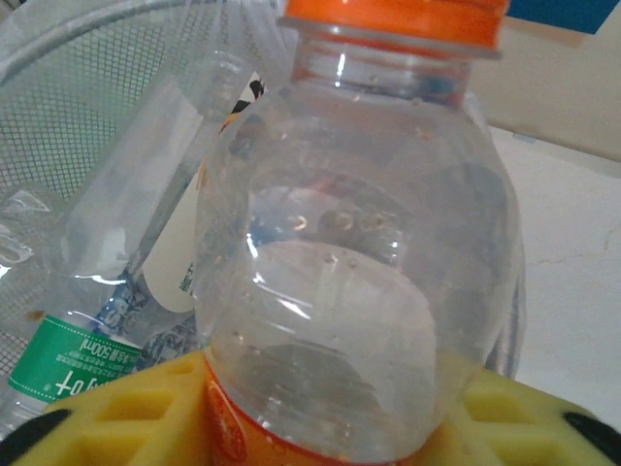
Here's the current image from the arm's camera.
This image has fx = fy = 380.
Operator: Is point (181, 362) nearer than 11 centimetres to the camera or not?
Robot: yes
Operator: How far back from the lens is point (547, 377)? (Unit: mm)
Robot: Close to 358 millimetres.
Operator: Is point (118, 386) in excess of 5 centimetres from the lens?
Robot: yes
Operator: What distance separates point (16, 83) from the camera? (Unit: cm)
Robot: About 18.8 centimetres from the camera.
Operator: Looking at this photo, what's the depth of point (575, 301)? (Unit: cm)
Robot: Estimated at 37.5 centimetres.
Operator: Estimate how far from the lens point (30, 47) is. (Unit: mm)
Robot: Looks like 180 millimetres.
